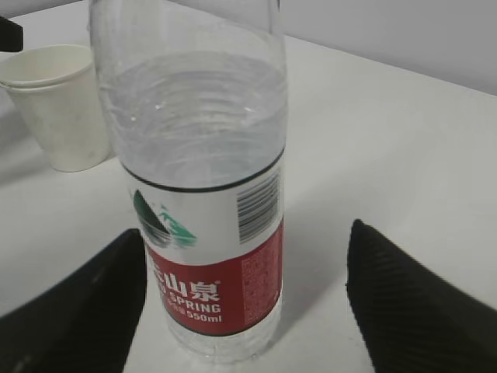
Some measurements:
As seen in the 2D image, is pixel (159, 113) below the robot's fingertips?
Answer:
No.
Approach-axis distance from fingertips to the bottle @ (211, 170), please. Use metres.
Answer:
It's 0.011 m.
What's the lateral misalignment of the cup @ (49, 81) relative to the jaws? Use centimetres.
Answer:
I'd say 14.0 cm to the left.
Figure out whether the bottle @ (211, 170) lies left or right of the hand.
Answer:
The answer is left.
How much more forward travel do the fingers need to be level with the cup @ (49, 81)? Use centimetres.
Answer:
18.5 cm forward.
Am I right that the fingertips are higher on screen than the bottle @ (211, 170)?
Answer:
No.
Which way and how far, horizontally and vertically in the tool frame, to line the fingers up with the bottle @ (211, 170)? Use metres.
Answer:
Go 0.011 m to the left and 0.024 m up.
